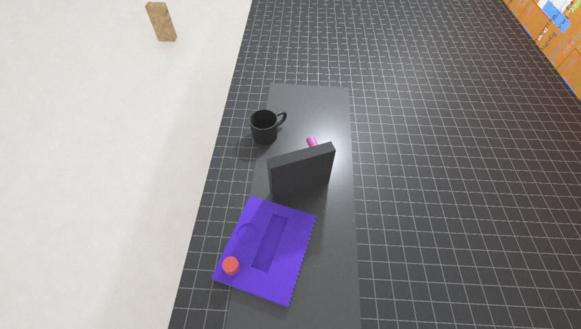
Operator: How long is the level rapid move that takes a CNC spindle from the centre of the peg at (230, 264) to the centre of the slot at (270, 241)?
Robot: 0.090 m
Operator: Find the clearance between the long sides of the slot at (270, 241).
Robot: 0.036 m
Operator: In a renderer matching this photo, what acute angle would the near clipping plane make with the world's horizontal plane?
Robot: 35 deg
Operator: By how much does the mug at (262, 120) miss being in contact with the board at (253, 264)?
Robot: 0.157 m
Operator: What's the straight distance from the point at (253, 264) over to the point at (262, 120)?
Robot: 0.375 m
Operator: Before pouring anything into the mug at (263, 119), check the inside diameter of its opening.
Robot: 0.067 m
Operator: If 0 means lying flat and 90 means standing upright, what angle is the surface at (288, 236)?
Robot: 0 deg
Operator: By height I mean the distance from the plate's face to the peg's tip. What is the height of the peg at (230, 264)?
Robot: 0.021 m
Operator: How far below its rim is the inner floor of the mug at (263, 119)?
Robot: 0.058 m
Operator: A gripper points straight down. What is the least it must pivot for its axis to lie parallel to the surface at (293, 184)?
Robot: 0 deg
